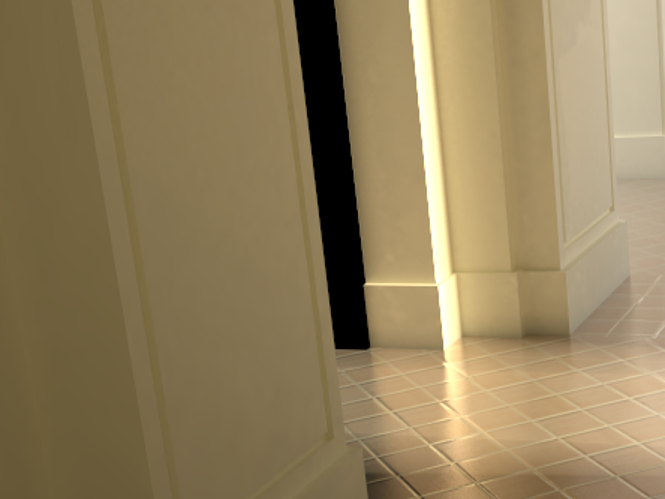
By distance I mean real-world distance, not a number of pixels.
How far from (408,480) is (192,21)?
8.99 feet

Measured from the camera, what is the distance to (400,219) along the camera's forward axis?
8.42 m

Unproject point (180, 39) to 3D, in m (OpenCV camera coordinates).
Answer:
(-0.53, -0.73, 4.65)

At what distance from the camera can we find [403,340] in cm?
857

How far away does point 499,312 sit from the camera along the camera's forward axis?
8.55 meters

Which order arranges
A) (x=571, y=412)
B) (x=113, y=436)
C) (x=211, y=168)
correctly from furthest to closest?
(x=571, y=412), (x=211, y=168), (x=113, y=436)

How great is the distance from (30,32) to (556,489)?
3305 mm

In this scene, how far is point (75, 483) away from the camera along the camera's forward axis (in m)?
4.64

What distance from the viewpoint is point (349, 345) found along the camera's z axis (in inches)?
342

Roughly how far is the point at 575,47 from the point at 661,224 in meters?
3.06

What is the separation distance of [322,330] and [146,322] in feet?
4.03

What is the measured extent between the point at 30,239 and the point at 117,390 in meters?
0.59

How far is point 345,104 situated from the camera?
837 centimetres

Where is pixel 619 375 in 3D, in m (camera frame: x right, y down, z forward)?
(1.67, 0.74, 7.58)

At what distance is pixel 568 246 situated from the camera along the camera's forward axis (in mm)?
8611

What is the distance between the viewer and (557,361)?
26.1 feet

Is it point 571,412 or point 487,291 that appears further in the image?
point 487,291

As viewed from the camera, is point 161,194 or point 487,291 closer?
point 161,194

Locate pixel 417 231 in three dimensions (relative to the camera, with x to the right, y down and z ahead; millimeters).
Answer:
(541, -110, 8380)

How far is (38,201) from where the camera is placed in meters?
4.39

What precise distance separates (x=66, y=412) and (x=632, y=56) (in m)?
9.71

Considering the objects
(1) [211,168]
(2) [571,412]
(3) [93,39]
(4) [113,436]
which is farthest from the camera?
(2) [571,412]

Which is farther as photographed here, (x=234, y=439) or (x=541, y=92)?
(x=541, y=92)
